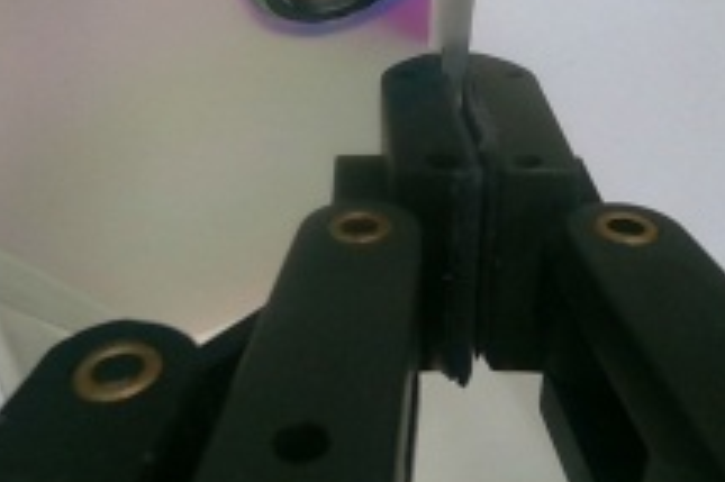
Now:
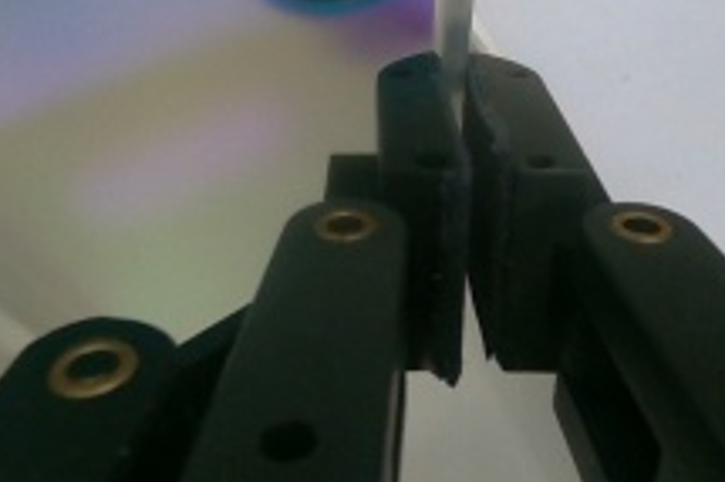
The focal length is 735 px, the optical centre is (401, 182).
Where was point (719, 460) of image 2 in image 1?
on the gripper
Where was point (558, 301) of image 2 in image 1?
on the gripper
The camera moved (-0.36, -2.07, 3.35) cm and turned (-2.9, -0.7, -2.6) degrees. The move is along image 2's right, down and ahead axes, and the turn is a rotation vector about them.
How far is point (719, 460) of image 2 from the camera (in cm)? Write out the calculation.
Match in image 1: it moves with the camera, so can't triangulate
Estimated depth ≈ 5.3 cm
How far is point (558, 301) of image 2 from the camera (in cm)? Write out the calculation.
Match in image 1: it moves with the camera, so can't triangulate
Estimated depth ≈ 9.0 cm
